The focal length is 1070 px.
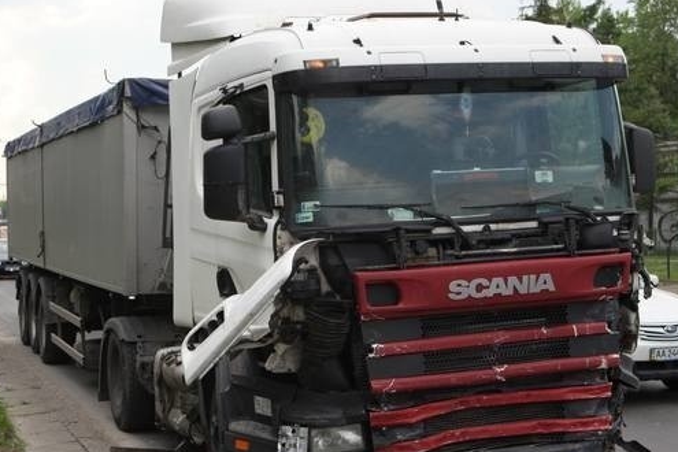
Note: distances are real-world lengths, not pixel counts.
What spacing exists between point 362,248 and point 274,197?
632mm

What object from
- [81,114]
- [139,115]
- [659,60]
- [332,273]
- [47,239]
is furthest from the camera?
[659,60]

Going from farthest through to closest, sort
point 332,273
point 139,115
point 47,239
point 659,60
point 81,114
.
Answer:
1. point 659,60
2. point 47,239
3. point 81,114
4. point 139,115
5. point 332,273

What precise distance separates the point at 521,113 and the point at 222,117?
5.36 feet

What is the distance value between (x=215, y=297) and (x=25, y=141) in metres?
9.04

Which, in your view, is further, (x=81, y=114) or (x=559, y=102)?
(x=81, y=114)

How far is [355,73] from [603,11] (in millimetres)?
53825

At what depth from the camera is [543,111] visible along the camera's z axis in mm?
6012

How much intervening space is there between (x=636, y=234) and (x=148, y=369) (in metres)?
4.46

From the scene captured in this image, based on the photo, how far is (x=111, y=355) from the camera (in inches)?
385

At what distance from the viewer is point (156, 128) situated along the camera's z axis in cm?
945

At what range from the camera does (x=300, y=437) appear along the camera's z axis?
5444 millimetres

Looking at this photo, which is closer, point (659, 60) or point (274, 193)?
point (274, 193)

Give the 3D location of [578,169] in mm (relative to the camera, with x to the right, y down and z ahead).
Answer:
(1306, -309, 5971)

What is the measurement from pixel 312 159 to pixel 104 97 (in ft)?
15.8

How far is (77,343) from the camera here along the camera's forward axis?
12.3 m

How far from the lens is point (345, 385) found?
5.46 metres

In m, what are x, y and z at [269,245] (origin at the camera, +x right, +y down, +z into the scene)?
(-0.38, 0.11, 5.83)

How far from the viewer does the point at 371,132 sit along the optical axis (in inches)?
226

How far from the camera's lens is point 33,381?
12655 millimetres

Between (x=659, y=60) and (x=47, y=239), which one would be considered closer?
(x=47, y=239)

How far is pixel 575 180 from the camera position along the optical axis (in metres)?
5.95

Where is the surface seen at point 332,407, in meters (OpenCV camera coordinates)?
(-0.03, 0.92, 5.42)
